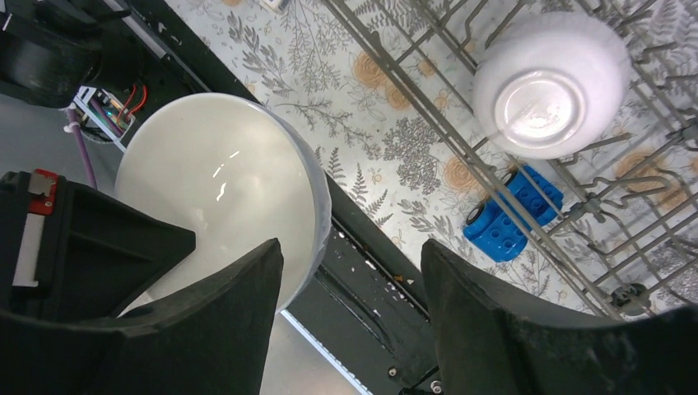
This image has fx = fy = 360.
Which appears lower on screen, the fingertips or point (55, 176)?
the fingertips

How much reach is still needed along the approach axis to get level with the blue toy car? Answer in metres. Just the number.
0.120

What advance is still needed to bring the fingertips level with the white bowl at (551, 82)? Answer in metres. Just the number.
0.133

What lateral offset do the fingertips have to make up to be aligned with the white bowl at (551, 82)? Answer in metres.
0.135 to the right

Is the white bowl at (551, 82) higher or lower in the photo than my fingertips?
higher

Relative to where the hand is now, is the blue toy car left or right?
right

